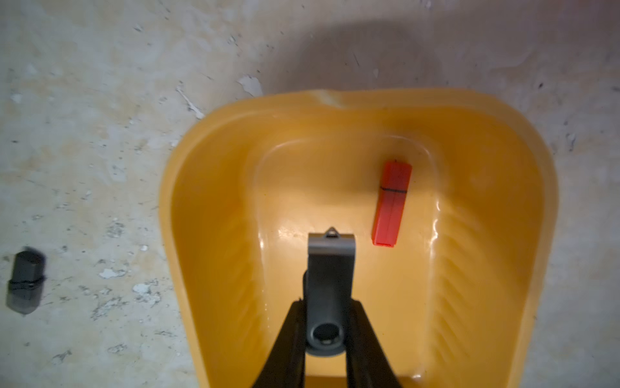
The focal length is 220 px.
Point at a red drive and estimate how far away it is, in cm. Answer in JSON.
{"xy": [392, 204], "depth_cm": 14.4}
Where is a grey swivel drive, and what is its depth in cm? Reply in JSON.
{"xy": [330, 265], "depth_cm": 7.2}
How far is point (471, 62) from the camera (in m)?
0.133
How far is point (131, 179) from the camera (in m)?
0.158
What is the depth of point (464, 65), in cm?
13.4
